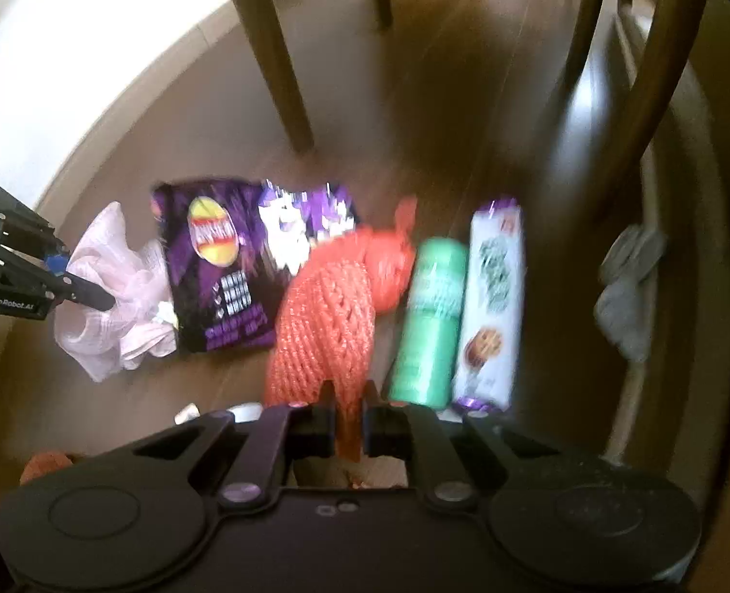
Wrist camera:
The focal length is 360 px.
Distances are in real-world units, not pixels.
What's the length of the vector from point column 231, row 101 to point column 134, row 430? Roughly is fine. Don't use digits. fifty-seven centimetres
distance from camera to point column 231, row 101? Roughly is fine. Don't use digits. fifty-seven centimetres
Does point column 252, row 8 appear deeper in the image than point column 134, row 430? no
I'm checking: point column 499, row 363 further than 45 centimetres from the camera? no
